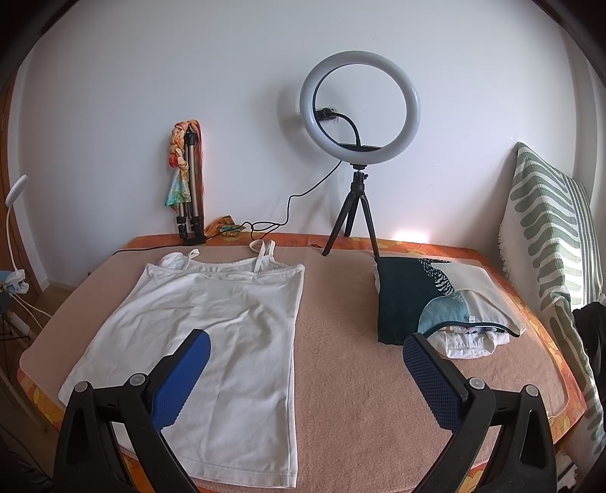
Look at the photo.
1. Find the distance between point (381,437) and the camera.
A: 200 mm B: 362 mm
A
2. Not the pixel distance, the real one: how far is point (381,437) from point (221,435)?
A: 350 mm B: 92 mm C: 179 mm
C
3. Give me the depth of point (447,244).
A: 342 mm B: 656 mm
B
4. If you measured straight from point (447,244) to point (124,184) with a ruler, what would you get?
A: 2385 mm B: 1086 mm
B
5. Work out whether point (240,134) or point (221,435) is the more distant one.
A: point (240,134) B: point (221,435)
A
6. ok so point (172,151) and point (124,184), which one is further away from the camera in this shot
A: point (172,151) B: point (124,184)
B
